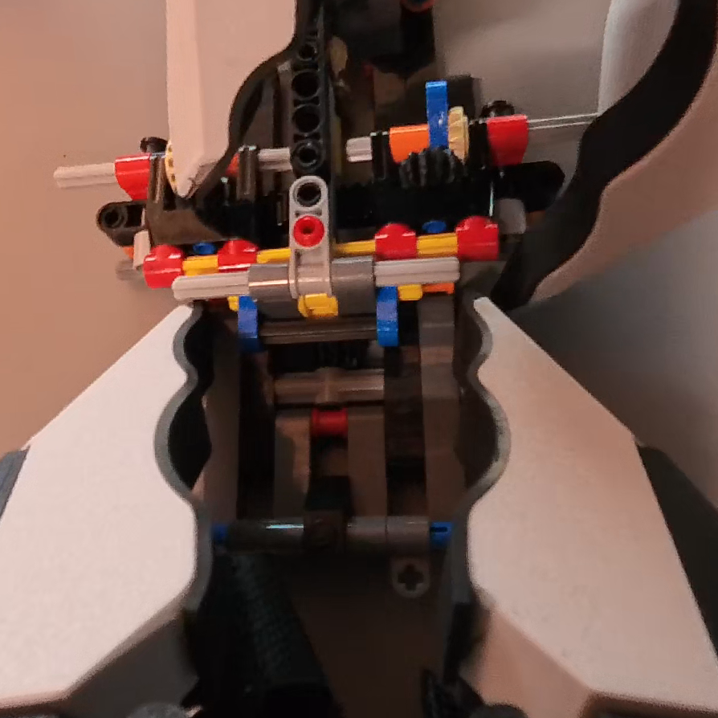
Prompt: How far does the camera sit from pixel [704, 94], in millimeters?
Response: It's roughly 92 mm from the lens.

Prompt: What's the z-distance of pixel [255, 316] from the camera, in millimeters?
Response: 128 mm or so.

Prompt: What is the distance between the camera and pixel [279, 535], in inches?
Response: Approximately 4.9 in.

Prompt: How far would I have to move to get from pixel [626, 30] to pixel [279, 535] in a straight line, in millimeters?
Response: Roughly 120 mm in a straight line.

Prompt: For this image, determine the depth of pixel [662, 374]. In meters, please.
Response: That's 0.148 m.

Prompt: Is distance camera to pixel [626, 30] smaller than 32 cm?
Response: yes

